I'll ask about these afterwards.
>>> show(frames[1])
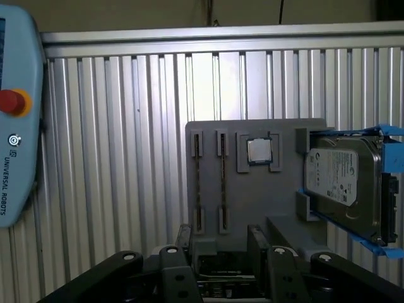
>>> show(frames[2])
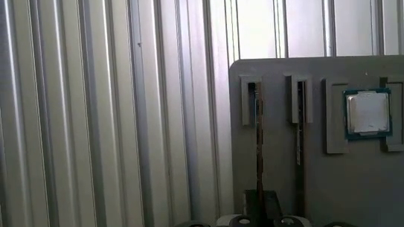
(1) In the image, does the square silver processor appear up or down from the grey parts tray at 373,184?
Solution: Up.
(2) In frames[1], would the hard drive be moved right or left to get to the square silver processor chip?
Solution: Left.
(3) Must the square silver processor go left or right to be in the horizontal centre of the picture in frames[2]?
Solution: Left.
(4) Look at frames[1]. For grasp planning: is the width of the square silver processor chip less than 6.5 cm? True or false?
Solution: True.
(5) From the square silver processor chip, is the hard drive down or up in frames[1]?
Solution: Down.
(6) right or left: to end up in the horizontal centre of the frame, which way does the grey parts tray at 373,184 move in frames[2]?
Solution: Left.
